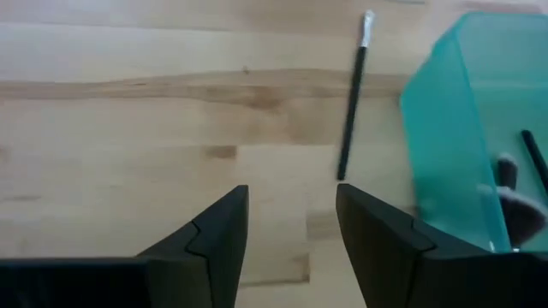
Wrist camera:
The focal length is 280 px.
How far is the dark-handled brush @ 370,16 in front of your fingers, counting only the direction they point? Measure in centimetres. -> 15.5
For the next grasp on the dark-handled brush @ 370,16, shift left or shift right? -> right
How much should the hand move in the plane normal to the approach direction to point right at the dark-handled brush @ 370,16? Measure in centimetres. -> 6.9 to the right / 8.0 up
